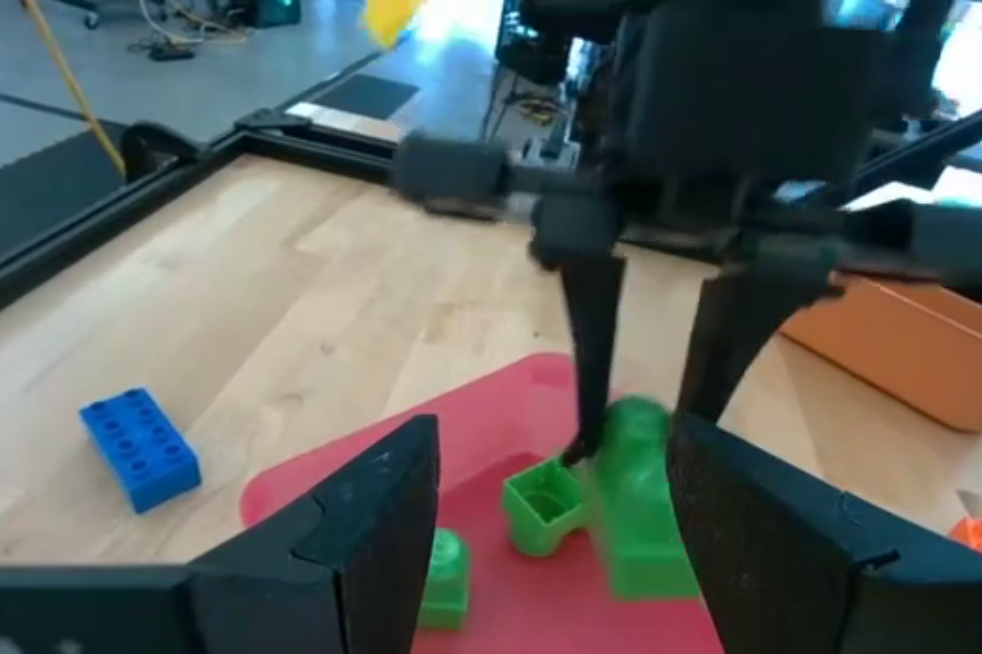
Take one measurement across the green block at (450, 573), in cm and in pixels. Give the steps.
True size ≈ 4.1 cm
Endpoints: (441, 628), (457, 537)
Size in the image = √((457 − 441)² + (628 − 537)²) = 92 px
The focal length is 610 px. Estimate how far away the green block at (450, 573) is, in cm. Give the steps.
Depth = focal length × true size ÷ size in the image = 610 × 4.1 ÷ 92 = 27.2 cm
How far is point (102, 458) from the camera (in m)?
0.31
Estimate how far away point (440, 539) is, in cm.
25.9
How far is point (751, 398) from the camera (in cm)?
44.2
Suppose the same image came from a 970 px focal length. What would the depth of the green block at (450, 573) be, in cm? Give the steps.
Depth = focal length × true size ÷ size in the image = 970 × 4.1 ÷ 92 = 43.2 cm
